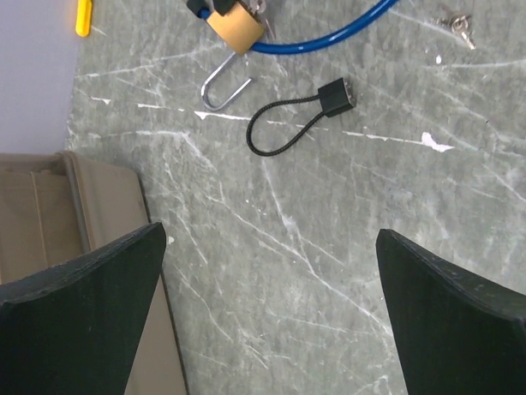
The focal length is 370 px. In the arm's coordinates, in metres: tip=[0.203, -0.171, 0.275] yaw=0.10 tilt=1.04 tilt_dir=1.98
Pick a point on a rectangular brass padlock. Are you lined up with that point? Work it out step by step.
Rectangular brass padlock: at (236, 26)
Spot straight below the gripper: (394, 227)
Offset right in the picture ≈ -0.167 m
Offset up in the picture ≈ 0.230 m
Picture right, in the arm's axes = (cos(yaw), sin(yaw)) = (cos(0.10), sin(0.10)) = (0.995, 0.100)
Picture up, in the arm's axes = (-sin(yaw), cos(yaw)) = (-0.100, 0.995)
Move = offset right * picture right + offset up * picture up = -0.167 * (0.995, 0.100) + 0.230 * (-0.100, 0.995) = (-0.189, 0.212) m
Target = tip + move = (0.203, -0.171) + (-0.189, 0.212) = (0.014, 0.041) m
Length of the move = sqrt((-0.189)^2 + 0.212^2) = 0.284 m
Lined up (within 0.02 m)? 0.284 >= 0.02, so no
